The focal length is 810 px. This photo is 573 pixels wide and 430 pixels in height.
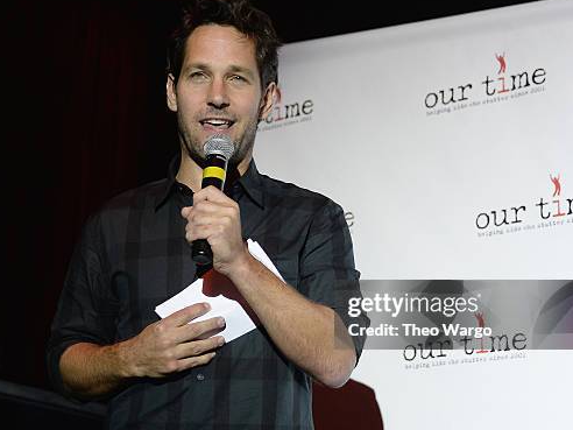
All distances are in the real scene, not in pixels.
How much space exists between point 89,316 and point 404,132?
211 centimetres

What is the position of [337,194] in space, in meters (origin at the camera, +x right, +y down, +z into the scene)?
(0.22, -0.09, 3.49)

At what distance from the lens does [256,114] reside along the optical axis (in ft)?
5.62

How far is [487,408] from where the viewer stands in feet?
9.91

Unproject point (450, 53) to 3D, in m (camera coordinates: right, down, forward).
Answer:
(0.70, -0.69, 3.48)

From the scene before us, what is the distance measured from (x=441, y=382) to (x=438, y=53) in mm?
1398

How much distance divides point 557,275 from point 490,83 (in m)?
0.85

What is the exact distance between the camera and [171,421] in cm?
150

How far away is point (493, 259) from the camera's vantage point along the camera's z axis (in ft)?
10.4

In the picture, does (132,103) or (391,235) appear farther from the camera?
(132,103)

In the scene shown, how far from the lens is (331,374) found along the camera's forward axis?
4.78ft

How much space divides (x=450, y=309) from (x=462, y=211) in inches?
16.0

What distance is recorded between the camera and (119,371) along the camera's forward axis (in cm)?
144

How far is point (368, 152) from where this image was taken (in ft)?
11.4

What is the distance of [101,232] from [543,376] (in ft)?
6.30

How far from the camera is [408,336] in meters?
3.19

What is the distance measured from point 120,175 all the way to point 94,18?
81 cm

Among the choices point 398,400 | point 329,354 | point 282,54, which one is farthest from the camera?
point 282,54

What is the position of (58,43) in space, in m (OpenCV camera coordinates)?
(-1.08, -0.81, 3.83)

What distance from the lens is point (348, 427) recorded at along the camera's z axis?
3.21 metres

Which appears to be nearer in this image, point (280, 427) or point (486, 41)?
point (280, 427)

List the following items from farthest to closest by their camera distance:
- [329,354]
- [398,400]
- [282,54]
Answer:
[282,54], [398,400], [329,354]

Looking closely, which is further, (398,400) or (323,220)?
(398,400)
